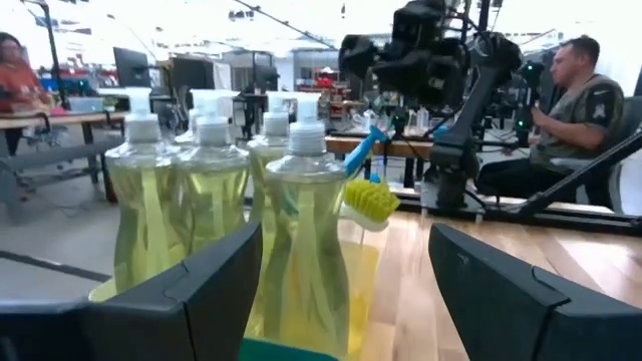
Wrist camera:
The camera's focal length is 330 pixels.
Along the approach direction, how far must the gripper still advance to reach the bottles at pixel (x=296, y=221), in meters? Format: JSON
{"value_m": 0.127}
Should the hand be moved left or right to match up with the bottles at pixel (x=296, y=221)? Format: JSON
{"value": "left"}
